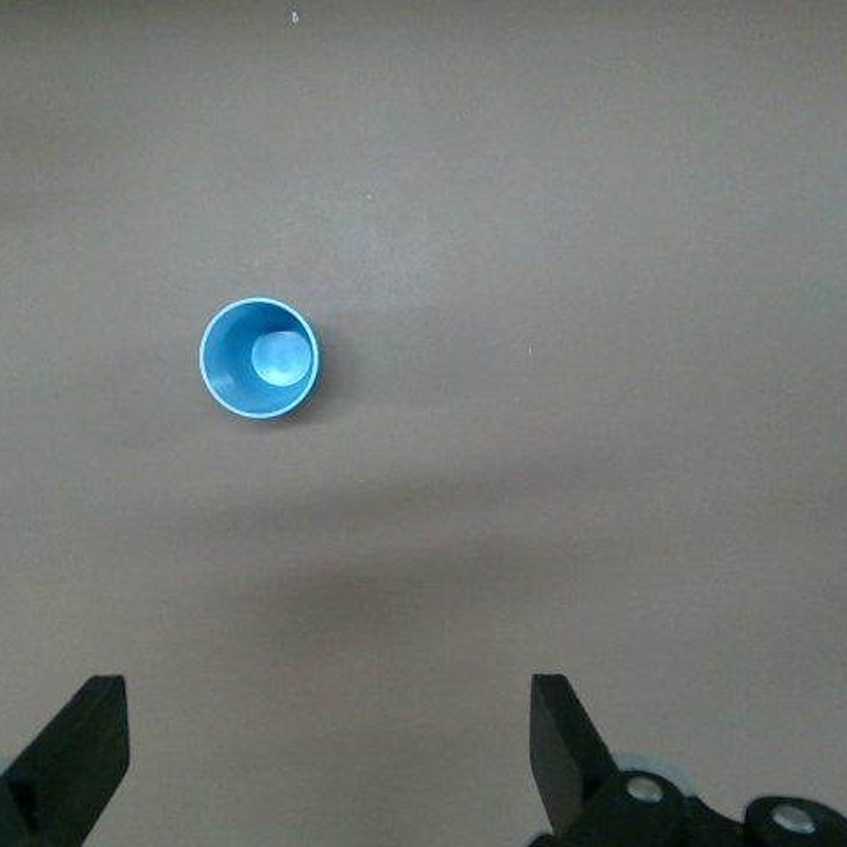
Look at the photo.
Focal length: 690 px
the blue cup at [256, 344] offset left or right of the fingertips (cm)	8.6 left
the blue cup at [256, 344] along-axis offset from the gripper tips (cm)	40.3
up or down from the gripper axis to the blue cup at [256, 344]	up
